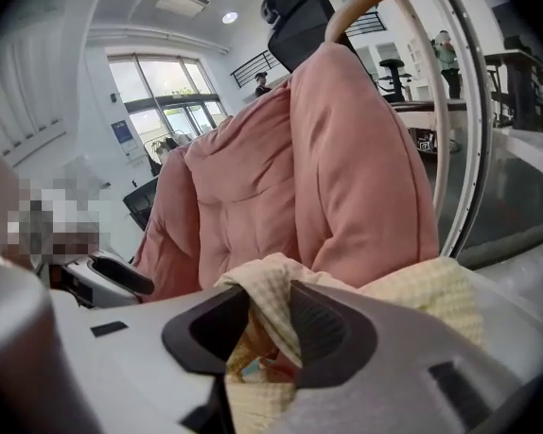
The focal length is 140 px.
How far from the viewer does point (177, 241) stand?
0.430m

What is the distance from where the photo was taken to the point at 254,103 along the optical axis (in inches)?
10.39

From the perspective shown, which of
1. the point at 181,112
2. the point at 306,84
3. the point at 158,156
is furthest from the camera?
the point at 181,112

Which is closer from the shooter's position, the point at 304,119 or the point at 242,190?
the point at 304,119

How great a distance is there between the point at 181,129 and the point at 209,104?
1.787 meters

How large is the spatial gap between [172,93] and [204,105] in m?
1.187

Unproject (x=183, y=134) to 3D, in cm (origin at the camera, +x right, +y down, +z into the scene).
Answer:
(-199.5, -188.3, 265.3)

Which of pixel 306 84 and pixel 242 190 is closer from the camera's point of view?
pixel 306 84

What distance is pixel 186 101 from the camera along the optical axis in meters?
3.141

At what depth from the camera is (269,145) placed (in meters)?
0.277

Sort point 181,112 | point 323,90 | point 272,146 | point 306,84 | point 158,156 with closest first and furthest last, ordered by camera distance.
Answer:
1. point 323,90
2. point 306,84
3. point 272,146
4. point 158,156
5. point 181,112

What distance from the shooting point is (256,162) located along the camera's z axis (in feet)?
0.975

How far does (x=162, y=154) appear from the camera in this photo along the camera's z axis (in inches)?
93.66

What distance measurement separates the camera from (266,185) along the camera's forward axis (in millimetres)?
306

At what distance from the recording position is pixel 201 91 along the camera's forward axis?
3.633m

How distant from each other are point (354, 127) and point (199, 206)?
0.475 meters

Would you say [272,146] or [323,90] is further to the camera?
[272,146]

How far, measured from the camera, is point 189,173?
427mm

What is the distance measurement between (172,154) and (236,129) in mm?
340

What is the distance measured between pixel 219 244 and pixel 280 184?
0.263 meters

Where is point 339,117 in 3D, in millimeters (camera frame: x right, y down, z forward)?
(72, -104, 124)

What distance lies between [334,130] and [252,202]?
0.242 metres

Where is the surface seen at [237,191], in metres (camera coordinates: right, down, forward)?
(-0.084, -0.064, 0.349)
